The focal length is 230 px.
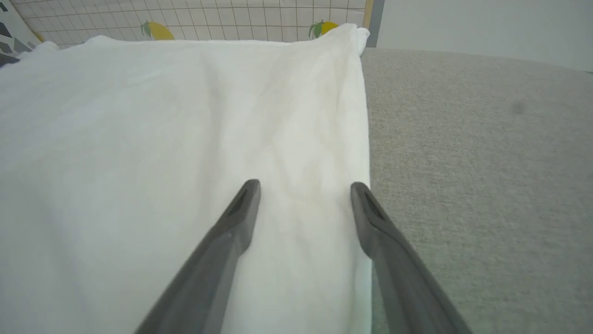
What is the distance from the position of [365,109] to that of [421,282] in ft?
0.37

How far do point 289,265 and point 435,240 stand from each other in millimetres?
63

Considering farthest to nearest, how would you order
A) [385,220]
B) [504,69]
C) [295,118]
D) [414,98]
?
[504,69]
[414,98]
[295,118]
[385,220]

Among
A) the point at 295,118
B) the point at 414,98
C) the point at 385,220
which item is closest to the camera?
the point at 385,220

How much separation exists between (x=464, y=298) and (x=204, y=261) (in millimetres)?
93

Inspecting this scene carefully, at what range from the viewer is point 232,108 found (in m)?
0.16

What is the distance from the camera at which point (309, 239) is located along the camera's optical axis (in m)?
0.09

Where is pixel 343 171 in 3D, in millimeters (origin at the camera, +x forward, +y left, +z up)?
(113, -23, -2)

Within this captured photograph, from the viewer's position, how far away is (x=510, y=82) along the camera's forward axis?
0.20 m

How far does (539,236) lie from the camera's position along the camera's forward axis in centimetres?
9.7

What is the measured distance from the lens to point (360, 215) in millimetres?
88

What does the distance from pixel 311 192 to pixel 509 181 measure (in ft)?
0.35

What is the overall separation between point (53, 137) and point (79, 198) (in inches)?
2.86

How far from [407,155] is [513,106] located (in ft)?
0.38

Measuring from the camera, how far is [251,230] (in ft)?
0.29

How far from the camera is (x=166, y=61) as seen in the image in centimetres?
22.7

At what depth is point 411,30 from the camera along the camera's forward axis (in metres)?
0.79

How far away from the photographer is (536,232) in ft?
0.32

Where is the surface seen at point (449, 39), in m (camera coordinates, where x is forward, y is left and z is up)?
(0.790, -0.541, 0.450)

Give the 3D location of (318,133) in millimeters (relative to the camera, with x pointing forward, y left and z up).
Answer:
(132, -12, 19)

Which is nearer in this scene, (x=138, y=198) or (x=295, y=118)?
(x=138, y=198)

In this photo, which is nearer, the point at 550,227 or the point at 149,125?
the point at 550,227

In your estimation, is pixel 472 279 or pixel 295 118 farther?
pixel 295 118
